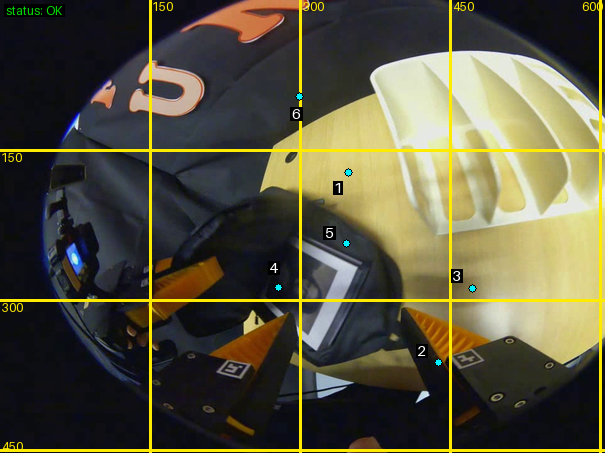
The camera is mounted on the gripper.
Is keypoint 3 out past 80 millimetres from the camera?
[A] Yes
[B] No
[A]
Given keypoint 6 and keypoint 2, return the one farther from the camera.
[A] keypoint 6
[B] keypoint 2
[A]
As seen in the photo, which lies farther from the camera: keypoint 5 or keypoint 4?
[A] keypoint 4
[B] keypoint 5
[A]
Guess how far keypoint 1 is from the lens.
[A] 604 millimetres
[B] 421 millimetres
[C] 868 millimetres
[B]
